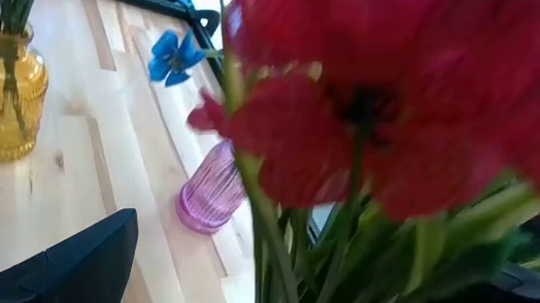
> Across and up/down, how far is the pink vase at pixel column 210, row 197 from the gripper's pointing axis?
Left by 24 millimetres and down by 92 millimetres
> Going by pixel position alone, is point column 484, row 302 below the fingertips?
Yes
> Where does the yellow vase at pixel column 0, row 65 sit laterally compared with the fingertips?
Left by 184 millimetres
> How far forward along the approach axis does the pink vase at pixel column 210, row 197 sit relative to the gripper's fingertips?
217 millimetres
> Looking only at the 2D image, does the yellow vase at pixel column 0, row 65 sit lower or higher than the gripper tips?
Higher
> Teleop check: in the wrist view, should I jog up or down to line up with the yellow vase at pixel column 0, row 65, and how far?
Up by 41 millimetres
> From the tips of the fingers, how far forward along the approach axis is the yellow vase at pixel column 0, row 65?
174 millimetres
